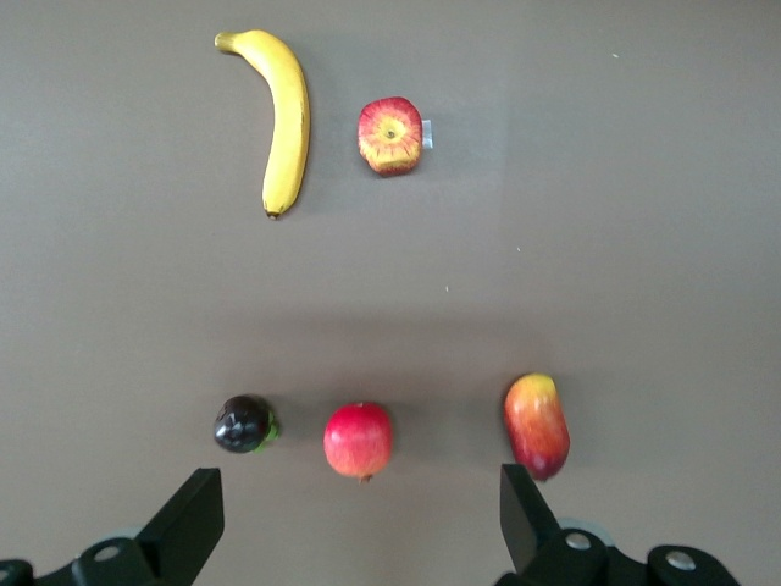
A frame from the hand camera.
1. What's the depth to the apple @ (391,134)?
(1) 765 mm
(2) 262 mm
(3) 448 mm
3
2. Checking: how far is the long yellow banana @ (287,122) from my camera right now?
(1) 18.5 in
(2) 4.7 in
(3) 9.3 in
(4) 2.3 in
1
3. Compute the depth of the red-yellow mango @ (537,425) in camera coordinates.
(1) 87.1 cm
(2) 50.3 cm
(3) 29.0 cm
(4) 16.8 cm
2
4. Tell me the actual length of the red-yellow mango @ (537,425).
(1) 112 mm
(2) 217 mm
1
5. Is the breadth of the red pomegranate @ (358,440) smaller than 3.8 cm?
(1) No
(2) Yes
1
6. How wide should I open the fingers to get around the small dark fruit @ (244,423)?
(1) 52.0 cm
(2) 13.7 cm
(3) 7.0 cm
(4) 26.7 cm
3
